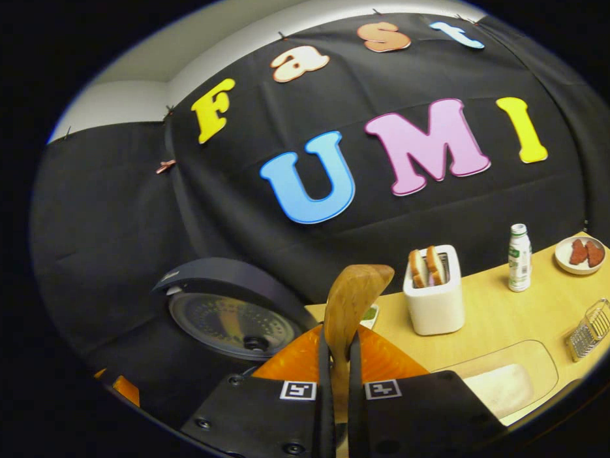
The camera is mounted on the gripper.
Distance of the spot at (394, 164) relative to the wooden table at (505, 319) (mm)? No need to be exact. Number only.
606
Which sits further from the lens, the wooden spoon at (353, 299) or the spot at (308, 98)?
spot at (308, 98)
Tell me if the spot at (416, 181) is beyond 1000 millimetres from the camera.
no
